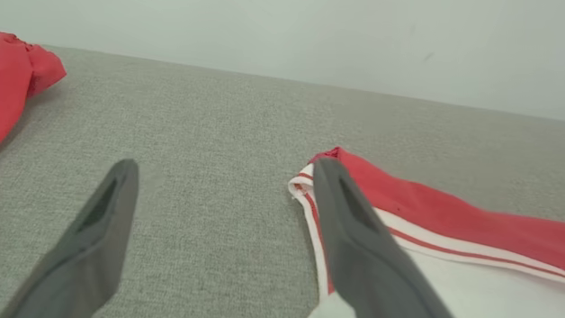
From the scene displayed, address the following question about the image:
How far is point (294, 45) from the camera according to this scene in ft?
1.97

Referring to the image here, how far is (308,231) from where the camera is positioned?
24.9 cm

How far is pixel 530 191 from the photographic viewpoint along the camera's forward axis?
0.34 meters

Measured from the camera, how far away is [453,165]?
34.8 cm

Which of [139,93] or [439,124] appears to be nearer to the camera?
[139,93]

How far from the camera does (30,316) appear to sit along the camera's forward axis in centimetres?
6.2

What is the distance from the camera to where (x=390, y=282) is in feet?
0.25

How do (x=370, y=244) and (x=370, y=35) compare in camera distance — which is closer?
(x=370, y=244)

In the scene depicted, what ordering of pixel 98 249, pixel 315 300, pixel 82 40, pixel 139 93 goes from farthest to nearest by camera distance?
pixel 82 40, pixel 139 93, pixel 315 300, pixel 98 249

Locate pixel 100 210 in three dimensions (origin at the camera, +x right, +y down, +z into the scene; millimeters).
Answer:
(-38, 11, 86)

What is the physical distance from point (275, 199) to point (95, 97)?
17.3 cm

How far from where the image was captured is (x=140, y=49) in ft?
1.89

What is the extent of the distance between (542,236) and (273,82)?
0.827ft

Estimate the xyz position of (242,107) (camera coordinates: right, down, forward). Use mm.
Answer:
(-34, -43, 362)

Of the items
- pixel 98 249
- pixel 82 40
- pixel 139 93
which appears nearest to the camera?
pixel 98 249

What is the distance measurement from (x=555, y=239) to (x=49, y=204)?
293 millimetres

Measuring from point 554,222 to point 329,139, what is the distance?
152 mm

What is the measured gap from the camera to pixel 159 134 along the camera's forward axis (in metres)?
0.30

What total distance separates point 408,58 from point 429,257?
1.427 ft

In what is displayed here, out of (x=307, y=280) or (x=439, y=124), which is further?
(x=439, y=124)

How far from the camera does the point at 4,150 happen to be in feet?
0.82

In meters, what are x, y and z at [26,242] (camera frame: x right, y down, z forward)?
(-0.128, 0.042, 0.200)

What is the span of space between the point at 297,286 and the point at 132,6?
0.47m
